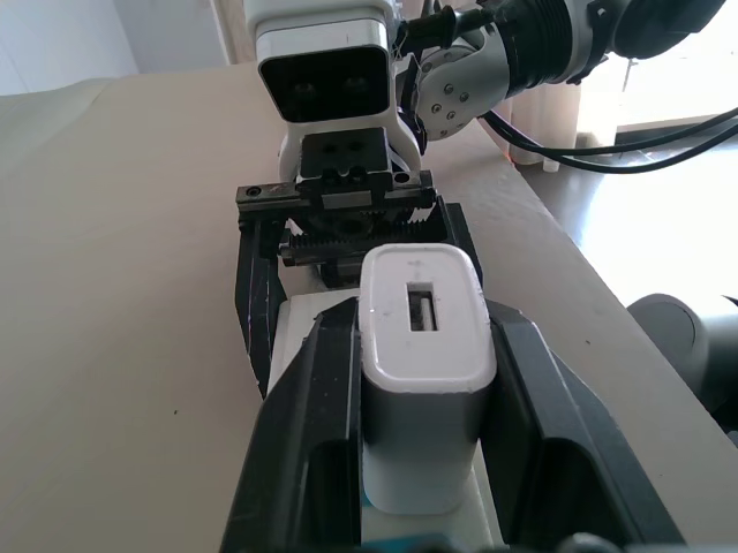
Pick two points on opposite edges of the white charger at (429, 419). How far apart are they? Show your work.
Actual size ~ 5.6 cm
Edges: (424, 244), (432, 514)
Apparent size = sqrt((432 - 424)**2 + (514 - 244)**2) = 270 px
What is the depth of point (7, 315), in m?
0.231
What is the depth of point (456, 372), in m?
0.072
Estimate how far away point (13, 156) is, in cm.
40.6
